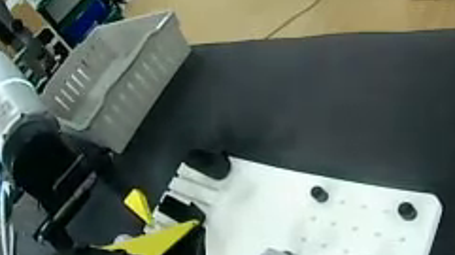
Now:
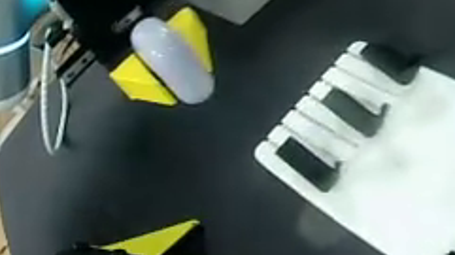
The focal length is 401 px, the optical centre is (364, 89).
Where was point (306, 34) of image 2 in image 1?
[163, 150]
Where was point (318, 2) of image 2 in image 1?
[171, 119]
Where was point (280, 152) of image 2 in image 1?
out of view
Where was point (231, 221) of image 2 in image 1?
out of view
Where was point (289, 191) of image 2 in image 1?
out of view
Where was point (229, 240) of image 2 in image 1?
out of view
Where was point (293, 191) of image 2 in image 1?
out of view
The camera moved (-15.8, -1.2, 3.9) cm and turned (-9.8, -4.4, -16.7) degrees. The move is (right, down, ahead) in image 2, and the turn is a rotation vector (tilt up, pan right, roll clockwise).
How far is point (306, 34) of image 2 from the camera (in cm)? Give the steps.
In image 1: (163, 150)
Lens distortion: too large to triangulate
Depth by eye ≈ 44.7 cm
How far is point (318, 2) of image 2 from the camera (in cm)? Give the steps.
In image 1: (171, 119)
Lens distortion: too large to triangulate
Depth by eye ≈ 48.1 cm
